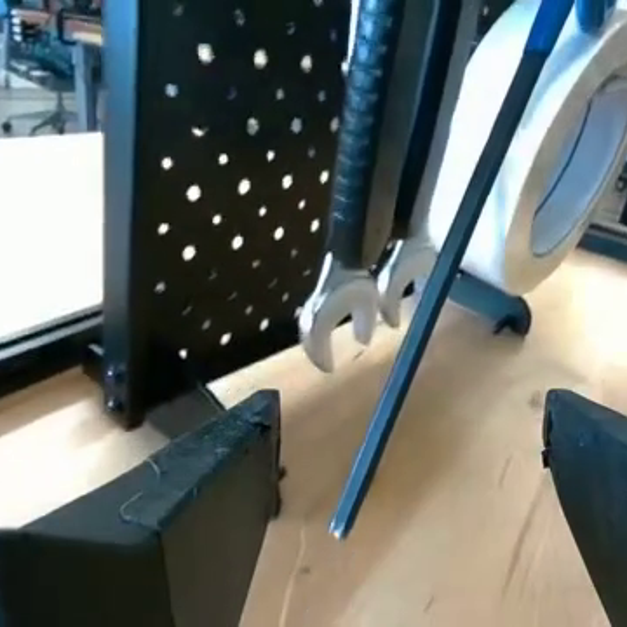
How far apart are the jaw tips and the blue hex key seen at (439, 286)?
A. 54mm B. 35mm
B
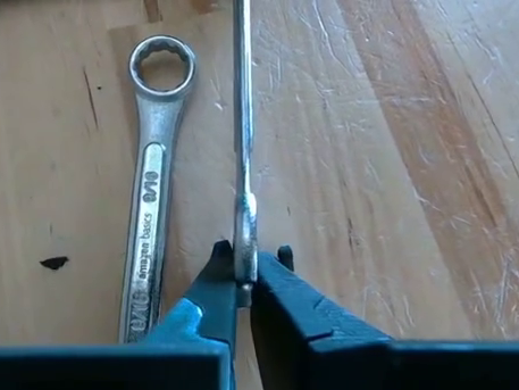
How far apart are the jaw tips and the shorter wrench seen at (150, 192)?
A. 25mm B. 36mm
B
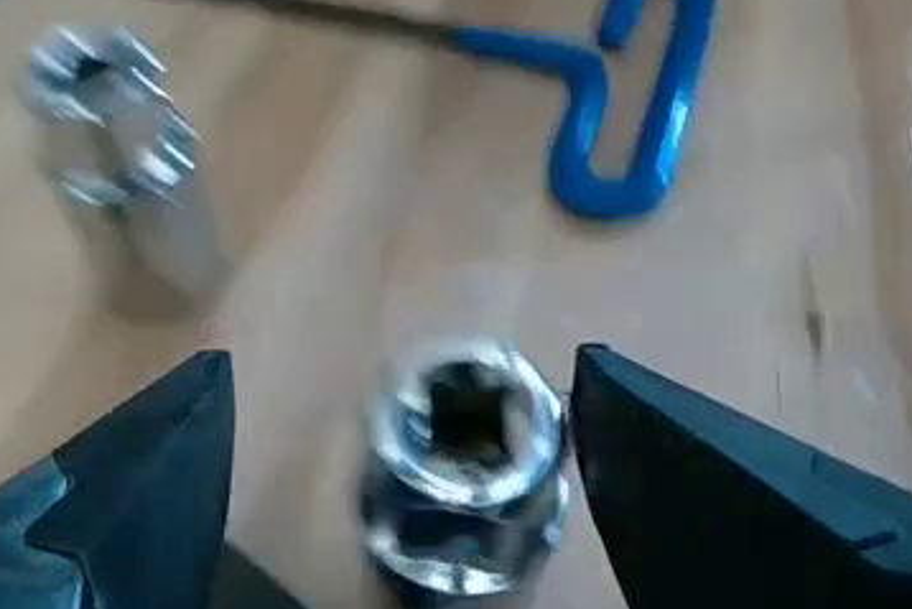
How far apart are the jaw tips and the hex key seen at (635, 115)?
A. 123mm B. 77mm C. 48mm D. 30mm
A
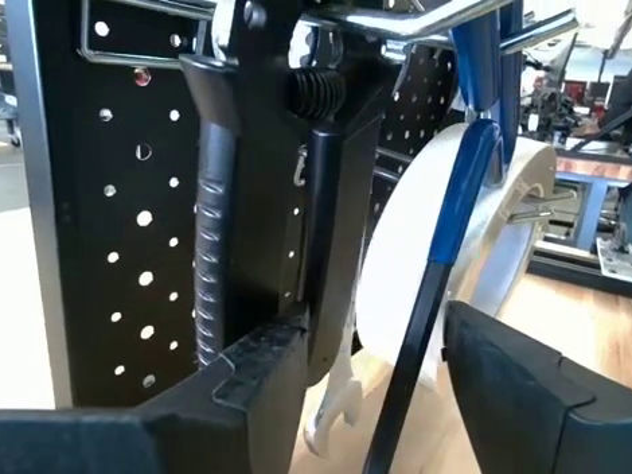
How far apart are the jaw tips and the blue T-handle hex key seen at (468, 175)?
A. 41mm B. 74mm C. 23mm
A
